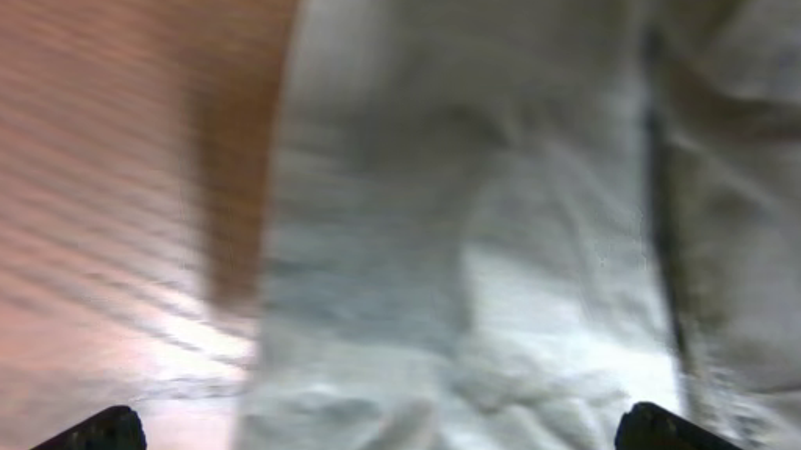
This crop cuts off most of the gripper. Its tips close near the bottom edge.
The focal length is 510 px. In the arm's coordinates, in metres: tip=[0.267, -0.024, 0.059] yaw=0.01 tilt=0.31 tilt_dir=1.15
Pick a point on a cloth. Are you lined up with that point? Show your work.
Cloth: at (571, 238)
Where the gripper would land: (349, 318)
Gap right in the image ≈ 0.074 m
Gap up in the image ≈ 0.025 m
Image right, in the arm's axes = (cos(yaw), sin(yaw)) = (cos(0.01), sin(0.01)) = (1.000, 0.010)
Image up, in the arm's axes = (-sin(yaw), cos(yaw)) = (-0.010, 1.000)
Move = gap right * image right + gap up * image up = 0.074 * (1.000, 0.010) + 0.025 * (-0.010, 1.000) = (0.074, 0.026) m
Target = tip + move = (0.267, -0.024) + (0.074, 0.026) = (0.341, 0.002) m
Distance to move = sqrt(0.074^2 + 0.026^2) = 0.078 m
Lined up (within 0.02 m)? 0.078 >= 0.02, so no
